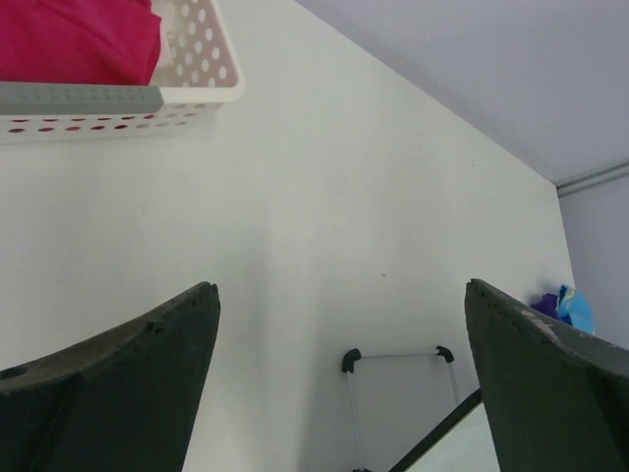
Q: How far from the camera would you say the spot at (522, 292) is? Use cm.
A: around 64.1 centimetres
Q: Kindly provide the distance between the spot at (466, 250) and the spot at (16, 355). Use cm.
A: around 49.9 centimetres
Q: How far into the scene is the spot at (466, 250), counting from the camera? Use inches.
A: around 22.5 inches
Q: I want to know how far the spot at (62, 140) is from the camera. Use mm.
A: around 293 millimetres
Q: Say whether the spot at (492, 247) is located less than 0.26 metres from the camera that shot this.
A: no
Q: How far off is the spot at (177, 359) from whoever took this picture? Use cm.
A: around 11.3 centimetres
